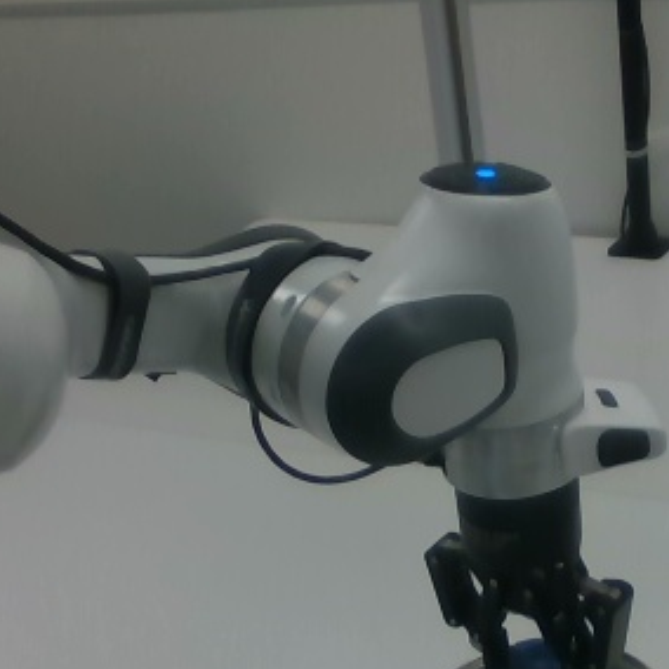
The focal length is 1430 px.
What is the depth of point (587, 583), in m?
0.86
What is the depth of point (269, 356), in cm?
73.5
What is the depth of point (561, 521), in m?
0.84
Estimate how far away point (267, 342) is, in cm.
73.6
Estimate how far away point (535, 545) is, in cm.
83.5
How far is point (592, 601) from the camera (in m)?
0.86
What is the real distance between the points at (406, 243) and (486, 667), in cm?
32.6
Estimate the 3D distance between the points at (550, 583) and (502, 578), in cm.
3.4
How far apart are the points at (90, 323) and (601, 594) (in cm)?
33.6
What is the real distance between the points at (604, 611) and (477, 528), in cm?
9.0
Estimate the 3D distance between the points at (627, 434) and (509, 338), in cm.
10.8
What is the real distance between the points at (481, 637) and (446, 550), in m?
0.06
